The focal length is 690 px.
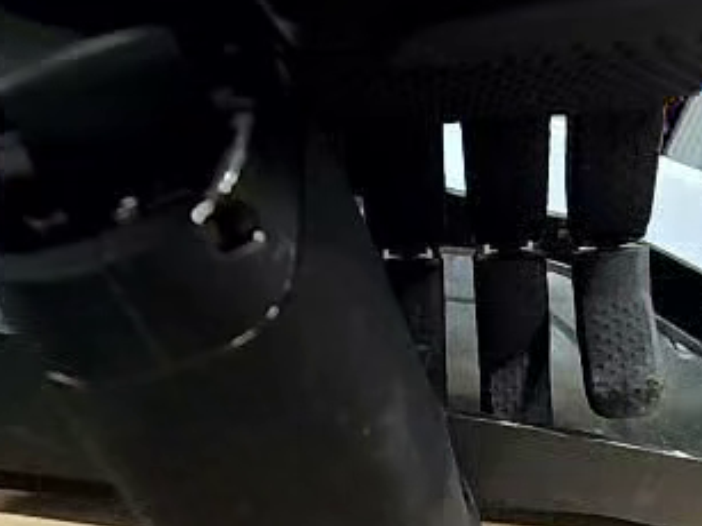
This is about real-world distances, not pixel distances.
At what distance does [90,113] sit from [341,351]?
0.086 ft

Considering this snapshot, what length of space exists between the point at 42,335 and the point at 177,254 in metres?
0.013

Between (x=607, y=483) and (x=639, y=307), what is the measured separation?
0.149ft

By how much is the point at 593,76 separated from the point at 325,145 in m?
0.026

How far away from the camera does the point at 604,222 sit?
12.5 centimetres

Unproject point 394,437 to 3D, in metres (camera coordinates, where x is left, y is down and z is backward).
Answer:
(-0.004, 0.017, -0.066)

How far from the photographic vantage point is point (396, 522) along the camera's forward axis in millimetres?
68

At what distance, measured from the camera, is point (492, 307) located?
138mm

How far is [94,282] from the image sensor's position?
0.052 m

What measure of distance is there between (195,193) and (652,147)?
9.2cm

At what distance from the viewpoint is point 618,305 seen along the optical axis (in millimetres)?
124

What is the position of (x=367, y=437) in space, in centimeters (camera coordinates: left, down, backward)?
(-0.1, 1.6, -6.3)

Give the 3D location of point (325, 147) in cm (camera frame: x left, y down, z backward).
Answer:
(0.2, -1.0, -6.6)

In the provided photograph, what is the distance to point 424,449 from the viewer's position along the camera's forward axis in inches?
2.86

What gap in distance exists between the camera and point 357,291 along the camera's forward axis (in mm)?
63

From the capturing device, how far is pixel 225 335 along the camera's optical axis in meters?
0.054

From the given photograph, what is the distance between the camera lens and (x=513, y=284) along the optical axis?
13.5 centimetres

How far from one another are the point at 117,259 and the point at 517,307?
0.099 metres
